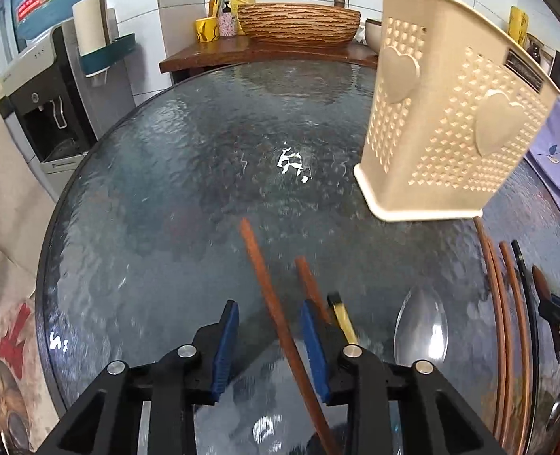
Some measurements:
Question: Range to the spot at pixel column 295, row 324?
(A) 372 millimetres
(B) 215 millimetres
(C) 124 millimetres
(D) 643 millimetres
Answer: C

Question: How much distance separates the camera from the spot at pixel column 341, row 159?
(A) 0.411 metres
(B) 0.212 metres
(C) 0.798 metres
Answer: B

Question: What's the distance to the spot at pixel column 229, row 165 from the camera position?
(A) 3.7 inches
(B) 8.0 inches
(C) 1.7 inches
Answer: B

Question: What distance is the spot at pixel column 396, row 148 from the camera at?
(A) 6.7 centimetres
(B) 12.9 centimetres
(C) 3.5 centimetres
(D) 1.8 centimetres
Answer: B

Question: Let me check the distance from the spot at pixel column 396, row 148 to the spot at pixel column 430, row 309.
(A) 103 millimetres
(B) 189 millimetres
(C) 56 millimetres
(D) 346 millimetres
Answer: A

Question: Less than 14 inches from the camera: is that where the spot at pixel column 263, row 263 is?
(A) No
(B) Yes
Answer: B

